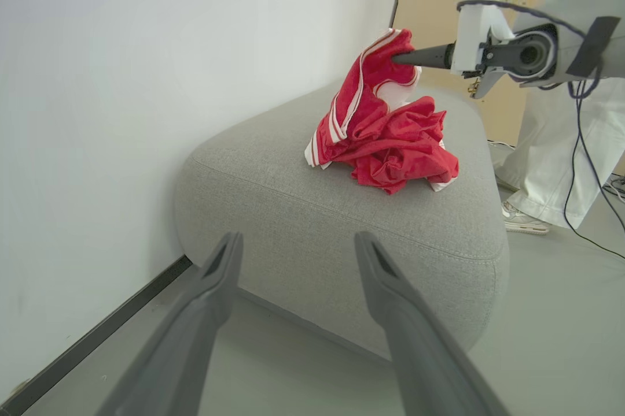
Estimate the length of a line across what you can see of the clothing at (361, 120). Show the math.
Physical size ≈ 16.4 cm
Edges: (314, 132), (434, 102)
Size in the image = √((434 − 314)² + (132 − 102)²) = 124 px
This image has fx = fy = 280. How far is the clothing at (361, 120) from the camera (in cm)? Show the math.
Depth = focal length × physical size ÷ size in the image = 280 × 16.4 ÷ 124 = 37.0 cm
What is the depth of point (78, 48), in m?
0.326
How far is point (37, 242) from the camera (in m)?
0.364
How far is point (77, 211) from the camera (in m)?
0.400
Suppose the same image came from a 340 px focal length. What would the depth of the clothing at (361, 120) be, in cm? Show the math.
Depth = focal length × physical size ÷ size in the image = 340 × 16.4 ÷ 124 = 45.0 cm
